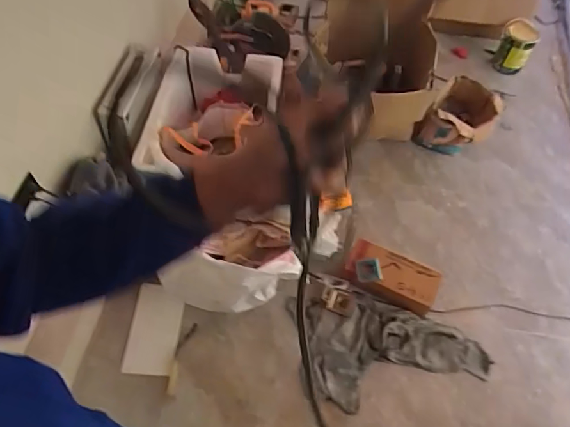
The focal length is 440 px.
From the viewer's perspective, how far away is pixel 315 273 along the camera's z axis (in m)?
1.78

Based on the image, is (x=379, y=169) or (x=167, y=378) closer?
(x=167, y=378)

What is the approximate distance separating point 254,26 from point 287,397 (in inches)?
73.83

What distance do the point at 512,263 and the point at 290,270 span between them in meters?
1.11

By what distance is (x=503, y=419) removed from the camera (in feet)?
4.83

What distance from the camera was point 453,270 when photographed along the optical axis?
1.78 meters

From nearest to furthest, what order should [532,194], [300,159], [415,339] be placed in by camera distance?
[300,159] < [415,339] < [532,194]

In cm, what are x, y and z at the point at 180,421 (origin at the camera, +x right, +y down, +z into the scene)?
(-34.8, 69.4, 147.2)

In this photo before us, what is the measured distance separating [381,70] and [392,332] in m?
1.56

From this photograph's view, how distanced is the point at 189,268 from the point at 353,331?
698 mm

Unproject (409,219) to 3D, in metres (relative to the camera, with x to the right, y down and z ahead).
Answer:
(0.553, 0.027, 1.969)

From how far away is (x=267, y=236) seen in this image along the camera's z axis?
1.47m

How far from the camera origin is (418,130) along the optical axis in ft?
7.04

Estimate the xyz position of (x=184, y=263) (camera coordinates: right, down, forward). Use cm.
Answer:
(-28.8, 14.4, 126.4)

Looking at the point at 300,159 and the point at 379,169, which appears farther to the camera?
the point at 379,169

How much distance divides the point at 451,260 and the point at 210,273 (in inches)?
41.52

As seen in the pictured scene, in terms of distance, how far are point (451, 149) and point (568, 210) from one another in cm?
62.3

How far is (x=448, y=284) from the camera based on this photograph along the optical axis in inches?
68.16

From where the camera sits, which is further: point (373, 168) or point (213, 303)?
point (373, 168)

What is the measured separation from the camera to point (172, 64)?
6.873ft

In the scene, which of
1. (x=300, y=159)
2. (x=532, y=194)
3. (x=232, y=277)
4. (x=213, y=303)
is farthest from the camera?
(x=532, y=194)

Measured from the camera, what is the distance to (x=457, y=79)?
2.20 metres

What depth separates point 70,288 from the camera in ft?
1.33
